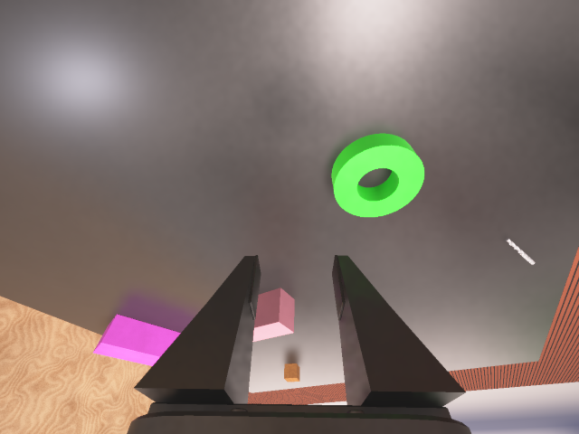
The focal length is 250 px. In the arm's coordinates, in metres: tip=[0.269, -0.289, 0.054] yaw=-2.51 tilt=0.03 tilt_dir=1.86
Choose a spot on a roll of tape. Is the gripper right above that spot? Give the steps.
Roll of tape: pixel (371, 158)
Spot straight below the gripper: (296, 172)
Offset right in the image ~ 0.054 m
Offset up in the image ~ 0.023 m
Image right, in the arm's axes = (cos(yaw), sin(yaw)) = (cos(-2.51), sin(-2.51)) = (-0.807, -0.590)
Image up, in the arm's axes = (-sin(yaw), cos(yaw)) = (0.590, -0.807)
Move = offset right * image right + offset up * image up = 0.054 * (-0.807, -0.590) + 0.023 * (0.590, -0.807) = (-0.030, -0.050) m
Goal = tip + move = (0.269, -0.289) + (-0.030, -0.050) = (0.239, -0.339) m
Length of the move = sqrt((-0.030)**2 + (-0.050)**2) = 0.058 m
Lined up (within 0.02 m)? 0.058 >= 0.02, so no
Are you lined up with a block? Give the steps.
Block: pixel (273, 315)
Spot straight below the gripper: (296, 172)
Offset right in the image ~ -0.030 m
Offset up in the image ~ -0.190 m
Image right, in the arm's axes = (cos(yaw), sin(yaw)) = (cos(-2.51), sin(-2.51)) = (-0.807, -0.590)
Image up, in the arm's axes = (-sin(yaw), cos(yaw)) = (0.590, -0.807)
Move = offset right * image right + offset up * image up = -0.030 * (-0.807, -0.590) + (-0.190) * (0.590, -0.807) = (-0.088, 0.171) m
Goal = tip + move = (0.269, -0.289) + (-0.088, 0.171) = (0.181, -0.118) m
Length of the move = sqrt((-0.088)**2 + 0.171**2) = 0.192 m
Lined up (within 0.02 m)? 0.192 >= 0.02, so no
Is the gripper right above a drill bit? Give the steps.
Drill bit: pixel (520, 251)
Spot straight below the gripper: (296, 172)
Offset right in the image ~ 0.243 m
Offset up in the image ~ -0.102 m
Image right, in the arm's axes = (cos(yaw), sin(yaw)) = (cos(-2.51), sin(-2.51)) = (-0.807, -0.590)
Image up, in the arm's axes = (-sin(yaw), cos(yaw)) = (0.590, -0.807)
Move = offset right * image right + offset up * image up = 0.243 * (-0.807, -0.590) + (-0.102) * (0.590, -0.807) = (-0.256, -0.061) m
Goal = tip + move = (0.269, -0.289) + (-0.256, -0.061) = (0.013, -0.350) m
Length of the move = sqrt((-0.256)**2 + (-0.061)**2) = 0.263 m
Lined up (within 0.02 m)? 0.263 >= 0.02, so no
